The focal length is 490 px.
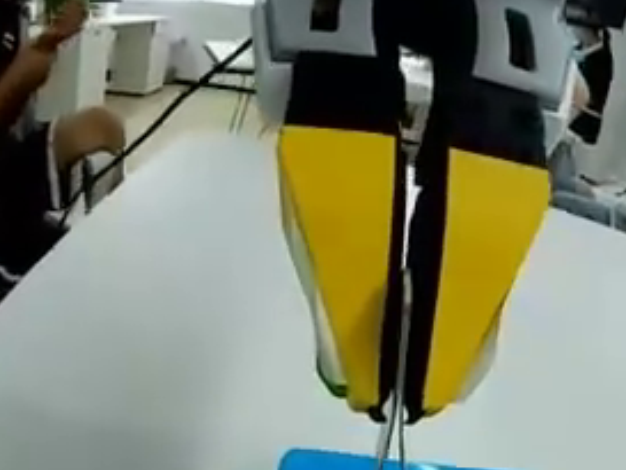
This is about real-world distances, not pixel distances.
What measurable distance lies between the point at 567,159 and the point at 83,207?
214.0 centimetres

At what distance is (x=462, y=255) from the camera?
79 millimetres

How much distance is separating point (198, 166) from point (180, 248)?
22.4 cm

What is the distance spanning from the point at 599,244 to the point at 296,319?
1.888 feet

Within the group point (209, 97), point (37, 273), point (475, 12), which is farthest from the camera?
point (209, 97)

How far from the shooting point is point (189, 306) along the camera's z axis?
359 mm

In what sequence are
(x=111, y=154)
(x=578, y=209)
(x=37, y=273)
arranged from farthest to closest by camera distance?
1. (x=578, y=209)
2. (x=111, y=154)
3. (x=37, y=273)

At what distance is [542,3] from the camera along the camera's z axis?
11.2 cm

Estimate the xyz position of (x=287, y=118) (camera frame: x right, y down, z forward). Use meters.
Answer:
(-0.005, -0.022, 0.089)

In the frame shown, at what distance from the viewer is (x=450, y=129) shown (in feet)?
0.30

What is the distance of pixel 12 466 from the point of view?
0.20 metres

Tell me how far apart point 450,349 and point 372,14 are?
77 mm

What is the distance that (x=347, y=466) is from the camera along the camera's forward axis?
191 millimetres

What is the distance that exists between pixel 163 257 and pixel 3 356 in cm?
17.1

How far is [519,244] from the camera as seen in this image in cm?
8.0

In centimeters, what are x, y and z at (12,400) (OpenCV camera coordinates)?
(-18.9, 8.8, 24.4)

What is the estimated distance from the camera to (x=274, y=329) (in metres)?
0.35

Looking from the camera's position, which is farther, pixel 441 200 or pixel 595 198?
pixel 595 198

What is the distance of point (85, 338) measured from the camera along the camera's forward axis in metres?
0.31

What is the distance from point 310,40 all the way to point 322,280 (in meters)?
0.06

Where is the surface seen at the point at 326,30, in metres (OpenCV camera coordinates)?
(0.002, -0.046, 0.102)

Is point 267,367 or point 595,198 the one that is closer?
point 267,367

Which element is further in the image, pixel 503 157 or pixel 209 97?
pixel 209 97
